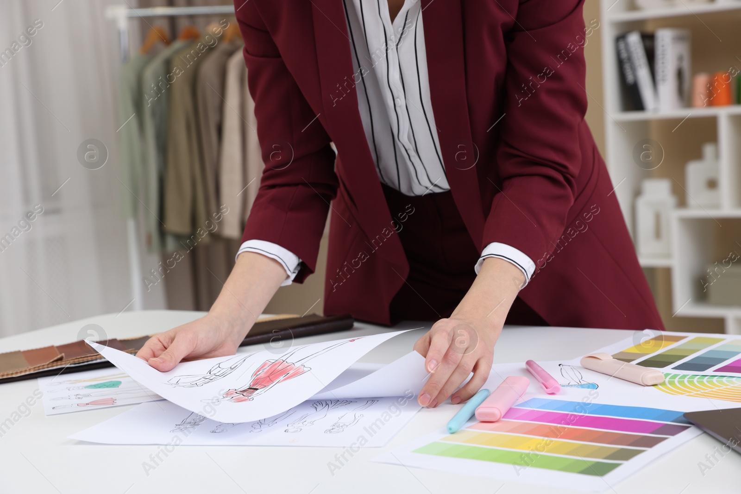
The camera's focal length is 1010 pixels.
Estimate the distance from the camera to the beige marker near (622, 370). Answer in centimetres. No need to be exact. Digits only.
102
